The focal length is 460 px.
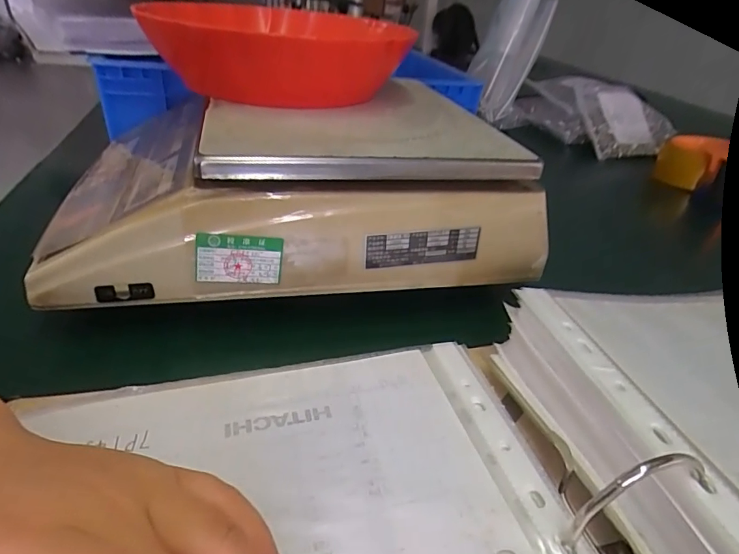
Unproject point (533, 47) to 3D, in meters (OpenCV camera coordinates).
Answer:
(0.246, -0.345, 0.697)

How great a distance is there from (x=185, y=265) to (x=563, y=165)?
23.49 inches

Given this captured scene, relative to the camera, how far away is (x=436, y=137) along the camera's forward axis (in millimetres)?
310

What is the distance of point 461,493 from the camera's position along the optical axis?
18.4 centimetres

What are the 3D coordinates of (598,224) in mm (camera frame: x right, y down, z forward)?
(327, -75, 661)

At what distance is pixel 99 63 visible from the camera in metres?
0.413

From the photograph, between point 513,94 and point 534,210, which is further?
point 513,94

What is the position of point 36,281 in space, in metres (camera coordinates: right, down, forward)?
(-0.181, 0.002, 0.251)

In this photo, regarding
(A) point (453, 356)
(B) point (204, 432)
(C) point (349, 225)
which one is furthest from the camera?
(C) point (349, 225)

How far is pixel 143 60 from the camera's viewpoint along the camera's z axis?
422mm

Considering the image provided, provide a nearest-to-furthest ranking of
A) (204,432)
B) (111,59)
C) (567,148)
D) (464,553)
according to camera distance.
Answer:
(464,553)
(204,432)
(111,59)
(567,148)

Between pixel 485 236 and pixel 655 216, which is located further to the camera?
pixel 655 216

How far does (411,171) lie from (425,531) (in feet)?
0.607

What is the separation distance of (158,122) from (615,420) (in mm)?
439

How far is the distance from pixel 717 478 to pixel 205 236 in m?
0.252

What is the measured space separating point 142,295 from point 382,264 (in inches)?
5.70

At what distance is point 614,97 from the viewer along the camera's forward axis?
2.319 feet

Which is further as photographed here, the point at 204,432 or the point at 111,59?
the point at 111,59

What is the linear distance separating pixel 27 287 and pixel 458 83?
0.431 metres

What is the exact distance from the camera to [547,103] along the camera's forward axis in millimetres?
766

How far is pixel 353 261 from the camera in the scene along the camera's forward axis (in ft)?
0.957

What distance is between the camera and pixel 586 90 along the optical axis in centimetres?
71.7

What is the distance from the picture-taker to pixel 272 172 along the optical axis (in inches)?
9.91
